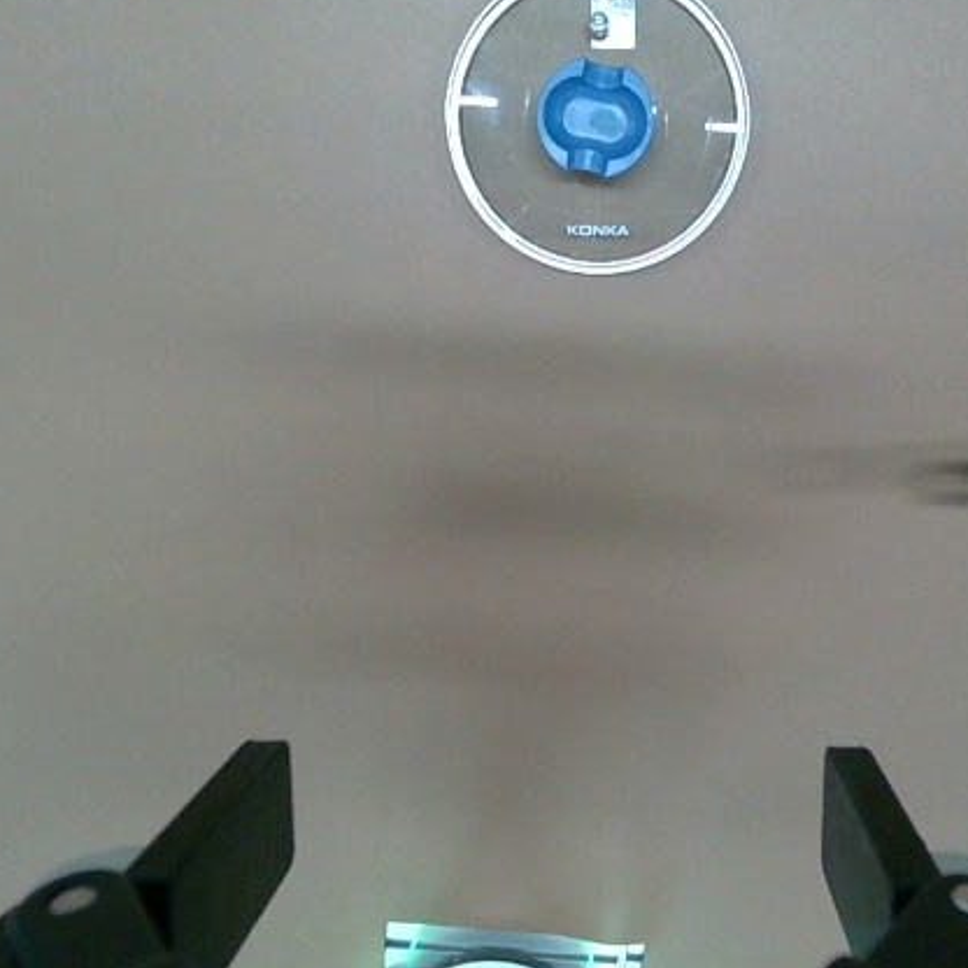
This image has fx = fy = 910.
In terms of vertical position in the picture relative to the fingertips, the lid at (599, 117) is further up.
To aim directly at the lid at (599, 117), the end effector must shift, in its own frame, up.
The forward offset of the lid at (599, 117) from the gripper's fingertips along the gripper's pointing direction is 320 millimeters.
